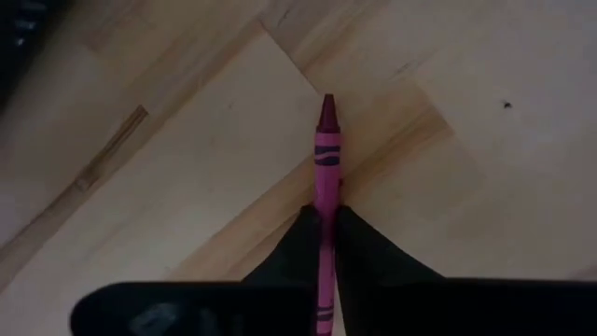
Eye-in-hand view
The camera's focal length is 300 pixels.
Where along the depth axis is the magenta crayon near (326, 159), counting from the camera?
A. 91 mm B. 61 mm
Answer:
A
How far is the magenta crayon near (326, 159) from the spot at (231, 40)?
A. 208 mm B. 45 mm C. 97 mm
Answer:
B
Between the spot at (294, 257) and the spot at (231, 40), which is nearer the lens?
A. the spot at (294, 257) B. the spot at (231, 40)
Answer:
A
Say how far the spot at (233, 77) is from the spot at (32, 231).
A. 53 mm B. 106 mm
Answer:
B
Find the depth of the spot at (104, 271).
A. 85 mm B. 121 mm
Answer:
B
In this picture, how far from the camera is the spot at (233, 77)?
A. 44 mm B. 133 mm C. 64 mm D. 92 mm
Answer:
D
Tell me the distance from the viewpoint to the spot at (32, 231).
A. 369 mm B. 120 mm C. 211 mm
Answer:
B
